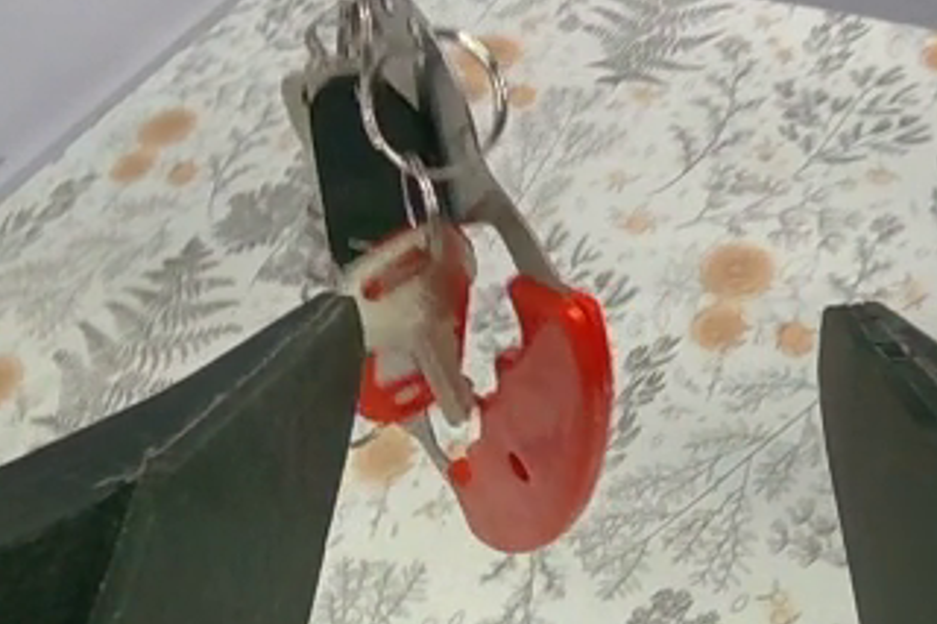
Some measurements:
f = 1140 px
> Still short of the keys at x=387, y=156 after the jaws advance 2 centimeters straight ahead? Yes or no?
Yes.
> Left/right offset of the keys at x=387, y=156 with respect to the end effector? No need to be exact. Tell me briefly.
Close to 3 centimeters to the left.
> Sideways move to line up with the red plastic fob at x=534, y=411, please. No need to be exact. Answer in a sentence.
It's 1 centimeter to the left.
